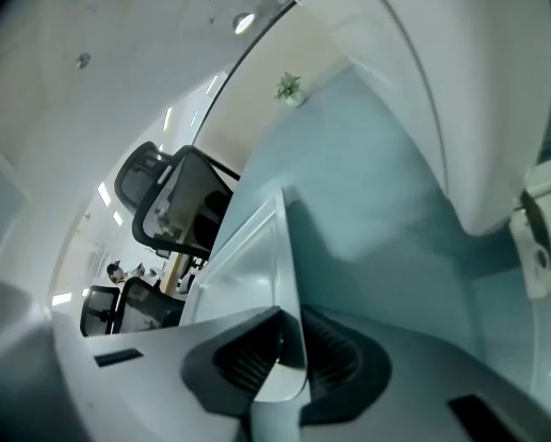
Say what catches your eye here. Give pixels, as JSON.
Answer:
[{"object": "tray", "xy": [248, 257]}]

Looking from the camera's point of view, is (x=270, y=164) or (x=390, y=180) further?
(x=270, y=164)

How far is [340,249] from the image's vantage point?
0.113 metres

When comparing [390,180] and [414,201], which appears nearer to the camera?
[414,201]

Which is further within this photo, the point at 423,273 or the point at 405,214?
the point at 405,214

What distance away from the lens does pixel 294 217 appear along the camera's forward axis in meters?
0.178

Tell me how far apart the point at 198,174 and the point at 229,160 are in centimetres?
19.8

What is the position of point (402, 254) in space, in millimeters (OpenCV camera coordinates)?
(72, 19, 75)

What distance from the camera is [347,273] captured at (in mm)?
99

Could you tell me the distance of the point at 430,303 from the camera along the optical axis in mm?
52

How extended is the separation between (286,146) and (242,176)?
0.222m

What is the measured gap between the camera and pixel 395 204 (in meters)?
0.091

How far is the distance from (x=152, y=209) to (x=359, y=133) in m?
0.697

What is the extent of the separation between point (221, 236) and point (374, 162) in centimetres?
35.8

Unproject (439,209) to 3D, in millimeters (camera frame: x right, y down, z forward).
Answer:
(93, -7, 65)

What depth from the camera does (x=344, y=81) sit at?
255 millimetres

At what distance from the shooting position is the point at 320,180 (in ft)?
0.561

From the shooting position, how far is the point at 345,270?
3.99 inches
